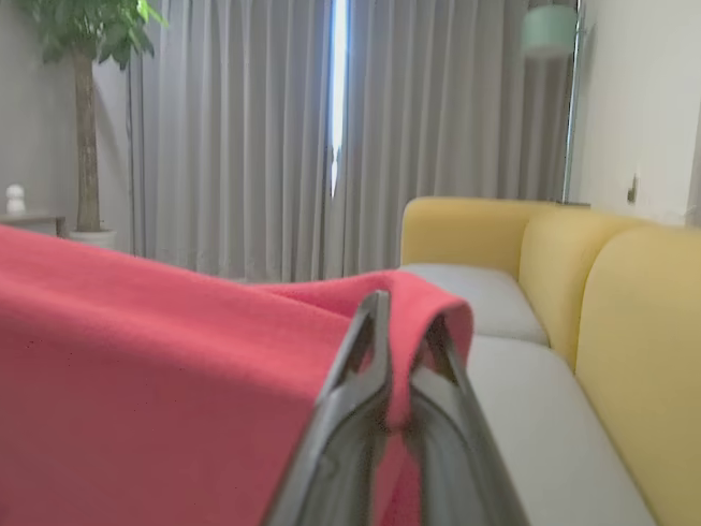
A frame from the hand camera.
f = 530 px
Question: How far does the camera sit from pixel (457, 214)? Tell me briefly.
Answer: Roughly 2.56 metres.

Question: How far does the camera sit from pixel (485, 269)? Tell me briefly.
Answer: Roughly 2.33 metres.

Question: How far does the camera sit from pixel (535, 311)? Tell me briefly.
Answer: Roughly 1.80 metres.

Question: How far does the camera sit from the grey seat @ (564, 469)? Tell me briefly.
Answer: Roughly 0.71 metres.

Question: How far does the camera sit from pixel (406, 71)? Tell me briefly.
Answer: Roughly 3.35 metres.

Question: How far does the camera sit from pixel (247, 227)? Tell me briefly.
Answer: Roughly 3.71 metres.

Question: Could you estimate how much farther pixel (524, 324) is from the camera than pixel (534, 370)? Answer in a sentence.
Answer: My estimate is 0.40 metres.

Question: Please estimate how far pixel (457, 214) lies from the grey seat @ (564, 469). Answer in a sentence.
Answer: I get 1.94 metres.

